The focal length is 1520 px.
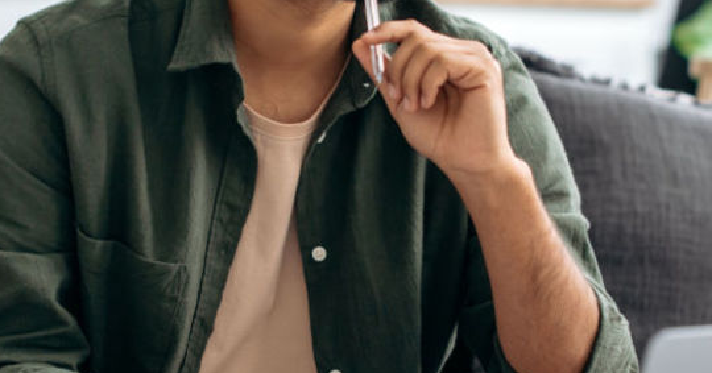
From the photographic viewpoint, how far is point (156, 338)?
1.41 m

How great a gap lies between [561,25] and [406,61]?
3.10 m

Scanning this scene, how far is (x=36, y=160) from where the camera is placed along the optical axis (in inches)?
54.0

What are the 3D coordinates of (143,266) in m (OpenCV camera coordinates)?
(-0.20, 0.07, 1.41)

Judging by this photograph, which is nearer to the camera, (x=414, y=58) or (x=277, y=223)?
(x=414, y=58)

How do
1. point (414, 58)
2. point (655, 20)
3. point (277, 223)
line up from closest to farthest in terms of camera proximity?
point (414, 58) < point (277, 223) < point (655, 20)

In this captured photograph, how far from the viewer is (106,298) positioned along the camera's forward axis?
4.66 feet

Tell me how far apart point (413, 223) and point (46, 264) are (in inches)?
14.0

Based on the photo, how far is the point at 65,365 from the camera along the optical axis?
4.33ft

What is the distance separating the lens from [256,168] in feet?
4.82

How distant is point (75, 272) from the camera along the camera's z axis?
55.8 inches

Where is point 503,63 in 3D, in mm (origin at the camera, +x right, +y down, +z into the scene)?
(150, -125, 1545)

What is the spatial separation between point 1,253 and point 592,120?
932 millimetres

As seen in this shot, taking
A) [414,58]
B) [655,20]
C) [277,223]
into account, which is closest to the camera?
[414,58]

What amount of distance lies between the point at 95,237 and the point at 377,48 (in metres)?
0.31

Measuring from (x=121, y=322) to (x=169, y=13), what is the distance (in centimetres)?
31

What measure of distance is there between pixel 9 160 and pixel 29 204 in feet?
0.14

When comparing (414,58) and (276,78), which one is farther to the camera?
(276,78)

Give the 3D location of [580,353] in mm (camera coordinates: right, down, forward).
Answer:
(199, 148, 1355)

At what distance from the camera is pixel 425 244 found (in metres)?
1.51

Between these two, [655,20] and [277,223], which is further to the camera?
[655,20]

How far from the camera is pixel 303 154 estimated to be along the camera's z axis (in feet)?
4.88

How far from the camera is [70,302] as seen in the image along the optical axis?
1416mm
